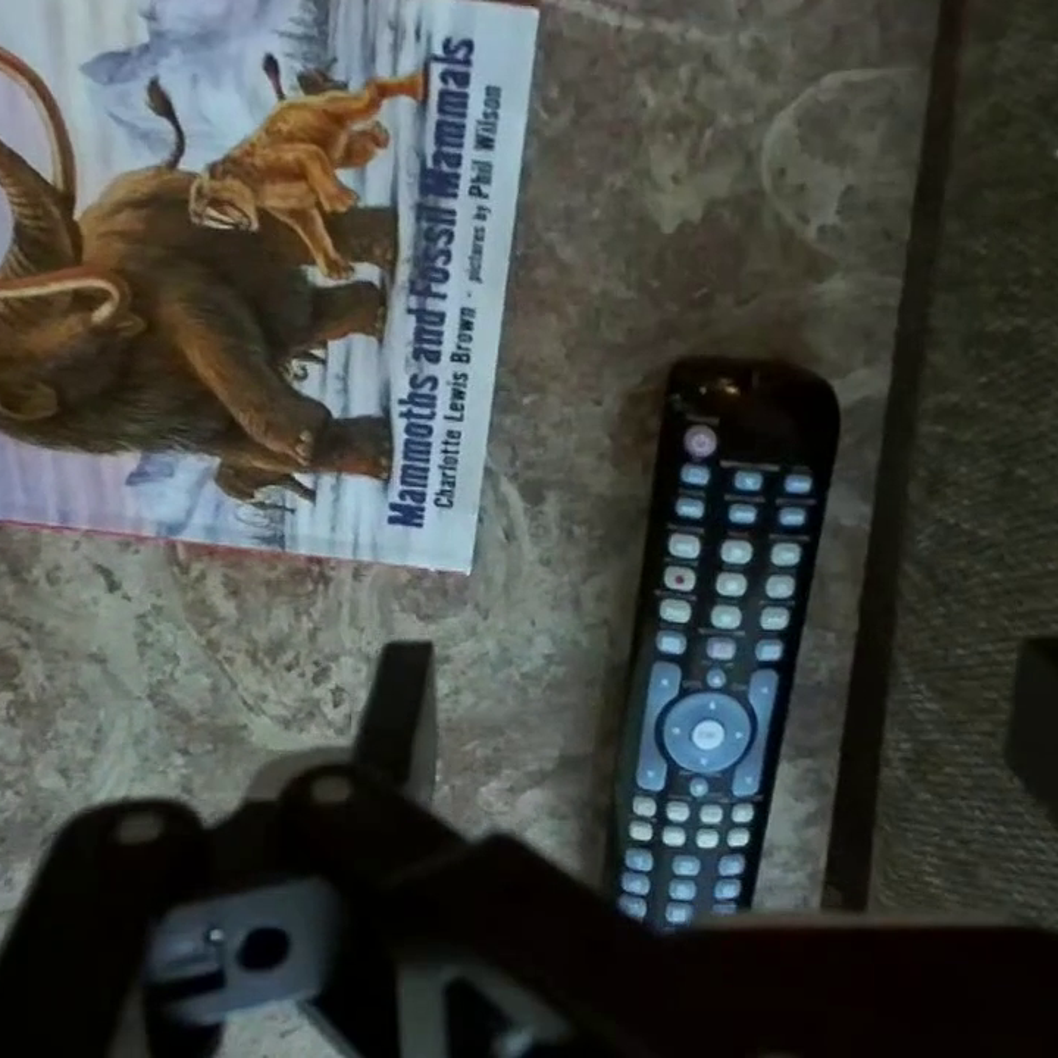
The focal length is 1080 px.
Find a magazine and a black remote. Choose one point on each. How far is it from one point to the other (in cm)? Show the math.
Magazine: at (68, 247), depth ≈ 28.8 cm
Black remote: at (753, 413), depth ≈ 28.7 cm
Gap across the image ≈ 18.8 cm
Depth gap = 28.8 − 28.7 = 0.1 cm
Distance = √(gap across the image² + depth gap²) = √(18.8² + 0.1²) = 18.8 cm
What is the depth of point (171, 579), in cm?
32.1
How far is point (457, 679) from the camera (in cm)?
33.4
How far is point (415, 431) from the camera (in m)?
0.306
